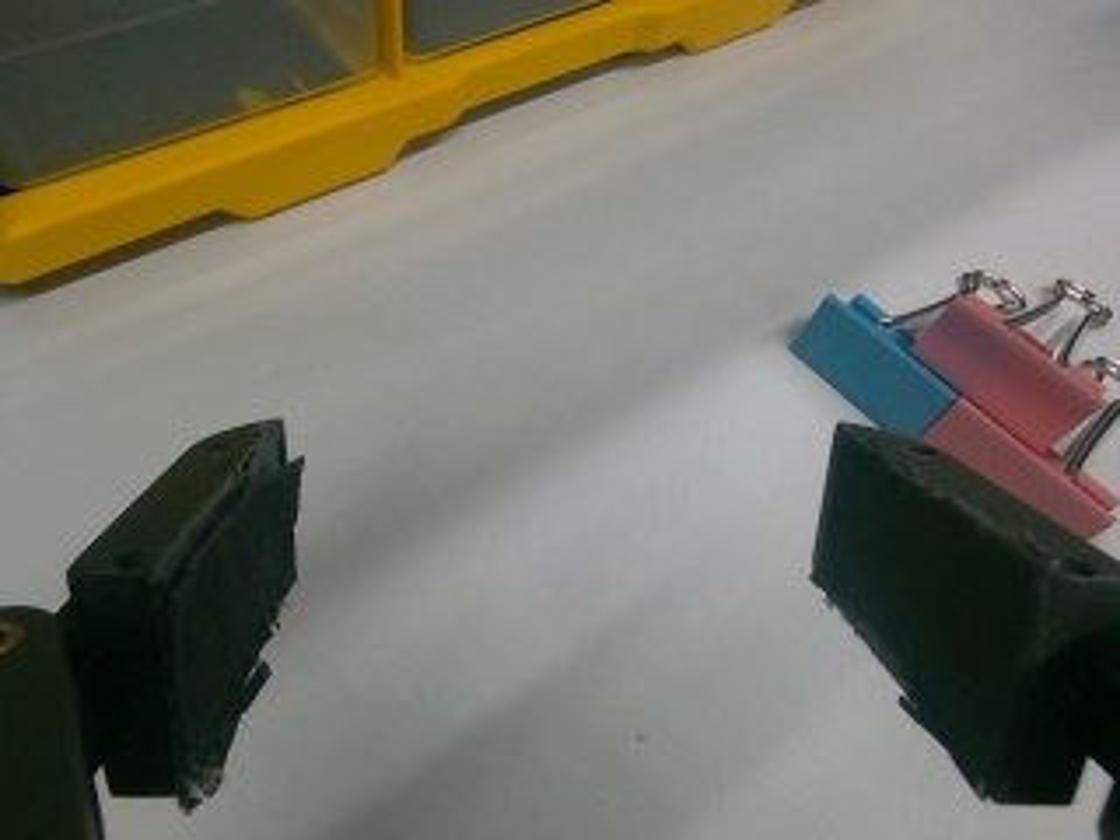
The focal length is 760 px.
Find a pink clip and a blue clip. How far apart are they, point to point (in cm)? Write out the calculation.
Pink clip: pixel (1027, 390), depth ≈ 18.5 cm
Blue clip: pixel (848, 344), depth ≈ 20.1 cm
Offset in the image plane ≈ 3.9 cm
Depth offset = 20.1 - 18.5 = 1.6 cm
Distance = sqrt(offset in the image plane^2 + depth offset^2) = sqrt(3.9^2 + 1.6^2) = 4.2 cm
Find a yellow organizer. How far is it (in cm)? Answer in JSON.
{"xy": [71, 124], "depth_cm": 19.4}
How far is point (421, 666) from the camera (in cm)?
16.0
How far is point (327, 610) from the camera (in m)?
0.17
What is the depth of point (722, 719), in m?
0.16
